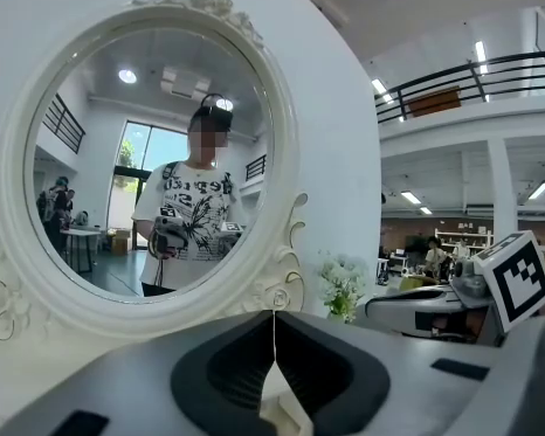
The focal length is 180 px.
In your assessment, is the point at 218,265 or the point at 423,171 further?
the point at 423,171

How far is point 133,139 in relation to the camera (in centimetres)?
24.7

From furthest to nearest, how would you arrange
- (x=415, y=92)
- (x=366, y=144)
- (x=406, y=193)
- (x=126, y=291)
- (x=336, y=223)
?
(x=406, y=193)
(x=415, y=92)
(x=366, y=144)
(x=336, y=223)
(x=126, y=291)

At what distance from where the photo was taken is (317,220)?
46.3 centimetres

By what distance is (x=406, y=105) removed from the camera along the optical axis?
7.674 feet

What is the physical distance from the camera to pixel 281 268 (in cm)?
35.4

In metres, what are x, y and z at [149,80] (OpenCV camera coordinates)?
(-0.234, -0.265, 0.248)

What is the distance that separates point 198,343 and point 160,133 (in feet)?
1.101

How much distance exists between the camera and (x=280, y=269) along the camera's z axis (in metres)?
0.354

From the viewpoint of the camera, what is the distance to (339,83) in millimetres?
585

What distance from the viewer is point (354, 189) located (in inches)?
24.03

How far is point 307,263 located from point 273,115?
358 mm

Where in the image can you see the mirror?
(153, 159)

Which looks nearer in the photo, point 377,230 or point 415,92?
point 377,230

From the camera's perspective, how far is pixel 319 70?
0.502 metres

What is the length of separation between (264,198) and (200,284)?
0.198 m

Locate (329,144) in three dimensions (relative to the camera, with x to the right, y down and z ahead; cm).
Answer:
(17.3, -22.8, 50.9)

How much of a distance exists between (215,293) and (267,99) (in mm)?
410
